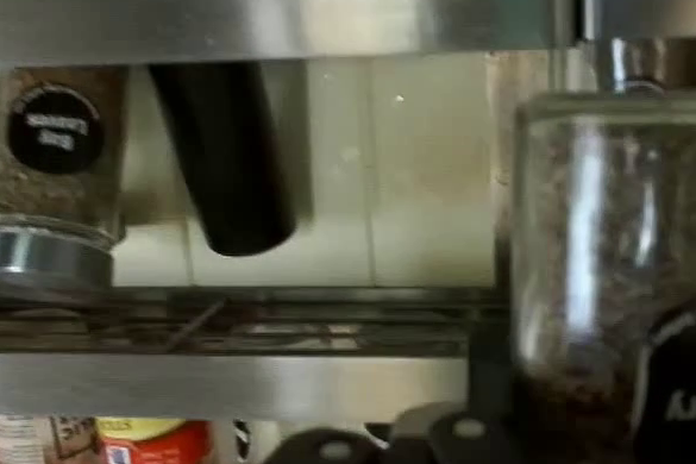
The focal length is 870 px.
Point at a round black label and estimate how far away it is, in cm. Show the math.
Position in the image: (52, 116)
Edge pixels: (55, 85), (55, 174)
Size in pixels = 174 − 85 = 89 px
Actual size ≈ 3.0 cm
Depth = focal length × actual size ÷ size in pixels = 870 × 3.0 ÷ 89 = 29.3 cm
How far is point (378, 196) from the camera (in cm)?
36.5
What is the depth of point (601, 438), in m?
0.138
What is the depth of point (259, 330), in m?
0.353
